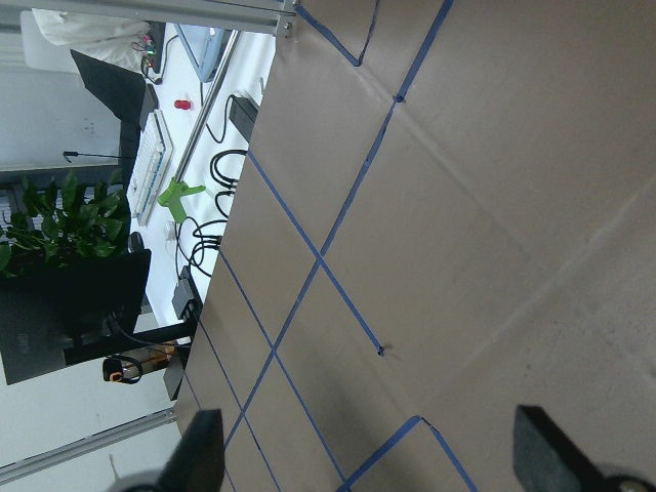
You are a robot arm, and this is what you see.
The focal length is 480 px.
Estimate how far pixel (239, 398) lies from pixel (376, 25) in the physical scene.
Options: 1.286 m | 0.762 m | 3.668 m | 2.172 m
0.762 m
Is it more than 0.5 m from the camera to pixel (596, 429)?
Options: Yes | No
No
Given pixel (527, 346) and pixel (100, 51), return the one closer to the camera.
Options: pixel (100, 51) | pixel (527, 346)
pixel (527, 346)
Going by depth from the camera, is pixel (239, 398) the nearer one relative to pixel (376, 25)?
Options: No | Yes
No
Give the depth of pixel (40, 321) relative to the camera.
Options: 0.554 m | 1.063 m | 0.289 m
1.063 m
